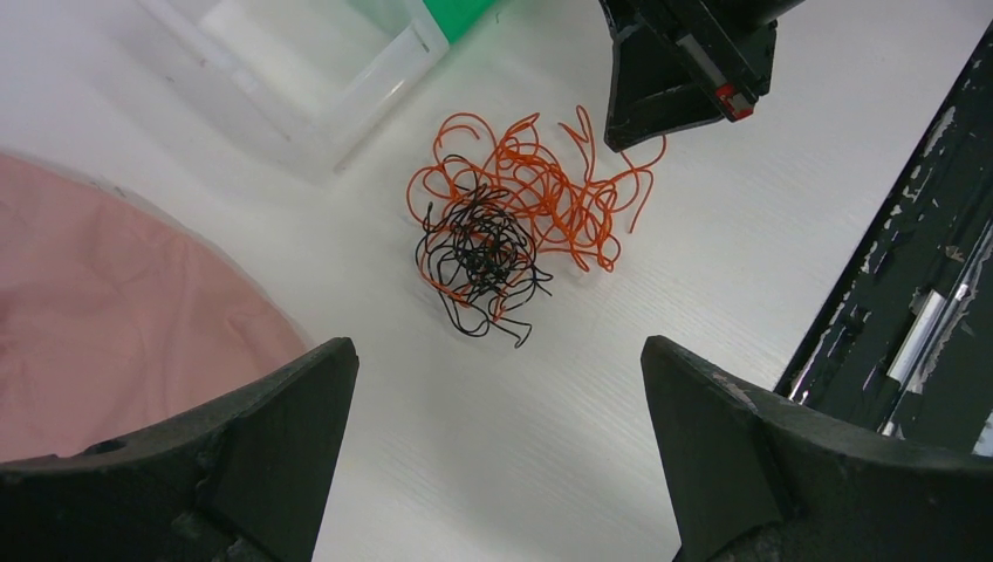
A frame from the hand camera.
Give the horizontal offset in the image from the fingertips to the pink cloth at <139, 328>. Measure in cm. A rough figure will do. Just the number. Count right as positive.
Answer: -23
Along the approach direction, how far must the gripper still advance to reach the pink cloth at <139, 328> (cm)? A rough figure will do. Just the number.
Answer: 10
